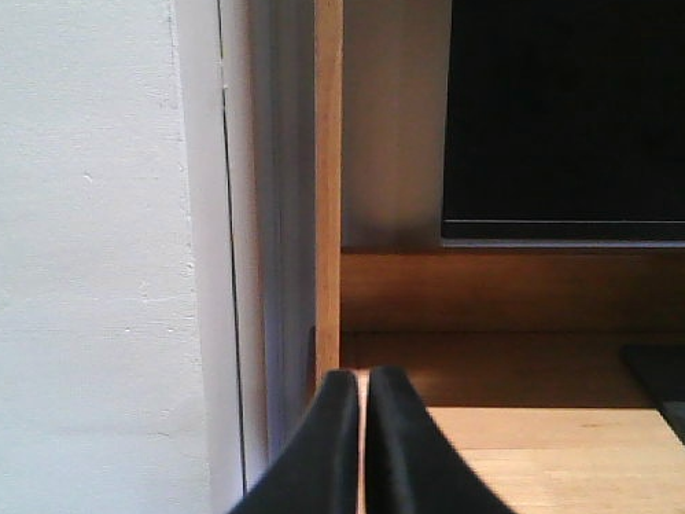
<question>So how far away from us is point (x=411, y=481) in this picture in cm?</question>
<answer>8.1 cm</answer>
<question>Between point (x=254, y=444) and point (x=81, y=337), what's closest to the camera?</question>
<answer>Point (x=81, y=337)</answer>
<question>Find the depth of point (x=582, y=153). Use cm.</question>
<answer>42.6 cm</answer>
